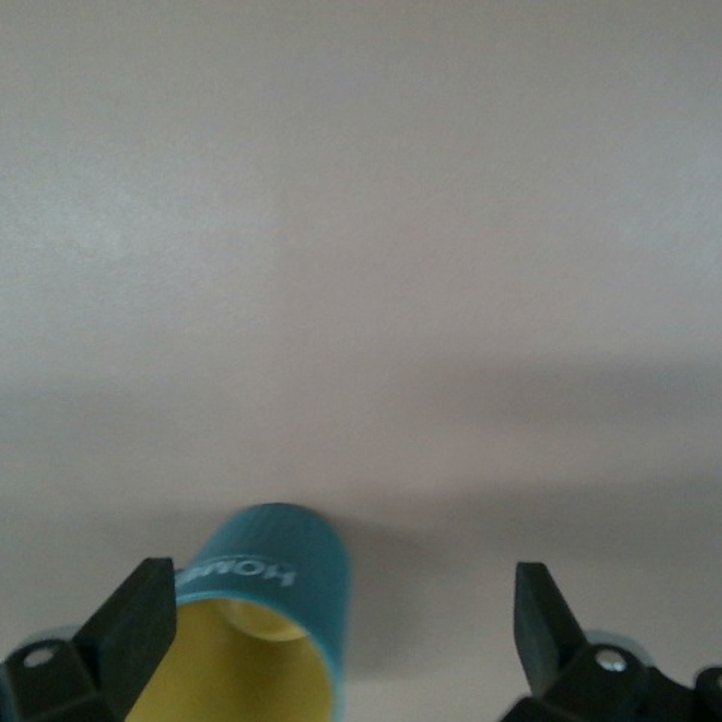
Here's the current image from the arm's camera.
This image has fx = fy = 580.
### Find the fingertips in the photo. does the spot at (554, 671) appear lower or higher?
lower

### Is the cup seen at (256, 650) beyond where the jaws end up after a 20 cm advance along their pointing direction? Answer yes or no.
no

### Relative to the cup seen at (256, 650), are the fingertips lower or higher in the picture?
higher

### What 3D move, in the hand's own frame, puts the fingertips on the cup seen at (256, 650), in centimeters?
left by 5.5 cm, down by 10.0 cm, forward by 11.9 cm

